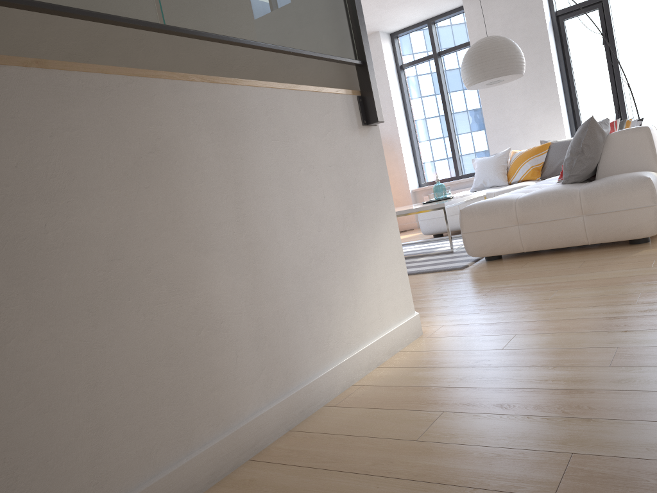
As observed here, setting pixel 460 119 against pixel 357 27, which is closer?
pixel 357 27

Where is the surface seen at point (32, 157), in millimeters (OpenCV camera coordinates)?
(-608, -182, 1168)

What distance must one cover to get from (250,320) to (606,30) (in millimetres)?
7363

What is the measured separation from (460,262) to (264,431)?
292 cm

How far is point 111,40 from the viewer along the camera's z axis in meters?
2.19

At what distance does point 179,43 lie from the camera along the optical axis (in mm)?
2238

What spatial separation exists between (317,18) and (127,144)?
1.00 meters

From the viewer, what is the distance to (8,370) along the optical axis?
3.54 feet

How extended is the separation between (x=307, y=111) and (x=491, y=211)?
90.9 inches

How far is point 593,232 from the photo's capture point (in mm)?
3608

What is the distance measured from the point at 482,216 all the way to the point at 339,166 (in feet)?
7.03

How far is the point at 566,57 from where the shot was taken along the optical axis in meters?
7.51

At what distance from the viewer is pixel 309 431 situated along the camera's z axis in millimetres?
1647

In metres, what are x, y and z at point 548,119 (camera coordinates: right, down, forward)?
(2.85, -1.64, 7.38)

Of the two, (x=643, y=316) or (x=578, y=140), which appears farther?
(x=578, y=140)

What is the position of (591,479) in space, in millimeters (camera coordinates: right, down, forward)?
(515, 457, 1115)

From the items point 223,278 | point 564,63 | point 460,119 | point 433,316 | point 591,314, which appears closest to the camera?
point 223,278

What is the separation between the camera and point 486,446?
52.7 inches

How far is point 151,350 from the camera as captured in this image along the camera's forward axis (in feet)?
4.41

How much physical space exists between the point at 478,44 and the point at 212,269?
4.62 metres

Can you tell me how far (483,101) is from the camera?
7.79 m

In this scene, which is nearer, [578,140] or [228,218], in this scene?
[228,218]

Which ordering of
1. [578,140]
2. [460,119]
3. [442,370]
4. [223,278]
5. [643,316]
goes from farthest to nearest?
[460,119]
[578,140]
[643,316]
[442,370]
[223,278]
